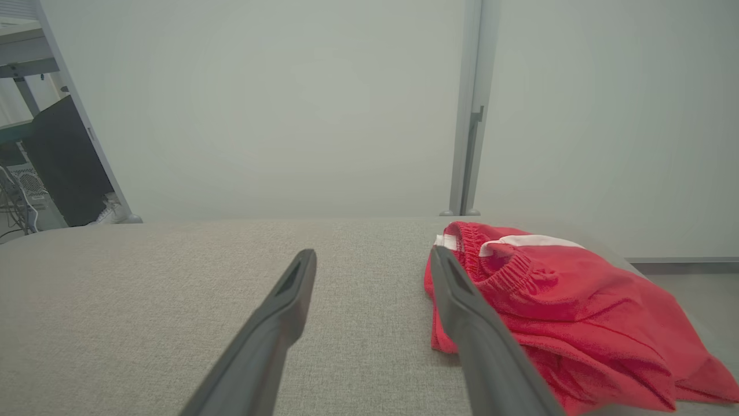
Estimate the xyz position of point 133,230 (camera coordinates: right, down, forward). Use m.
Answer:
(-0.419, 0.040, 0.493)

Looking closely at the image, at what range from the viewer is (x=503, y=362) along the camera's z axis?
6.2 cm

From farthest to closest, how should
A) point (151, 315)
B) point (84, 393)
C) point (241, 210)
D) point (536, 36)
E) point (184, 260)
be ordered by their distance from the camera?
point (241, 210), point (536, 36), point (184, 260), point (151, 315), point (84, 393)

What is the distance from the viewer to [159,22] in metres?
0.582

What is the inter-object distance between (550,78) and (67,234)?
3.357 feet

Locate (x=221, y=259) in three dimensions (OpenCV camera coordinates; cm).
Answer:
(-20.0, 6.9, 38.1)

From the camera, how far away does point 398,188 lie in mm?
751

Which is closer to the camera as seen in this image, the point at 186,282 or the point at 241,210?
the point at 186,282

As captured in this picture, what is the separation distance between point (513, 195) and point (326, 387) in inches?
27.12

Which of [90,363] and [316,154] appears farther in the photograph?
[316,154]

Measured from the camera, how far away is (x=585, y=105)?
628 mm

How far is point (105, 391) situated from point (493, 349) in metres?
0.314

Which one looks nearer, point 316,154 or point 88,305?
point 88,305

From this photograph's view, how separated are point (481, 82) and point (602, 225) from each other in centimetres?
51.3

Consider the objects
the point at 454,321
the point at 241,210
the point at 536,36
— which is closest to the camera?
the point at 454,321

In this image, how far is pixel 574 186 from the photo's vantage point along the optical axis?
71.5 cm

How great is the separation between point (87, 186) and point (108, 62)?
0.683m

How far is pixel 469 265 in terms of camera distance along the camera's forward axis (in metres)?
0.260

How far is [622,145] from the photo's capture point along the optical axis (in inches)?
25.81

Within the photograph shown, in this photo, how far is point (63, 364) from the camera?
9.66 inches

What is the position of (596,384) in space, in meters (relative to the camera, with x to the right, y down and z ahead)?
(0.148, 0.115, 0.180)

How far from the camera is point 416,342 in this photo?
0.805ft

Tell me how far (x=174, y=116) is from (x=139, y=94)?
87 millimetres
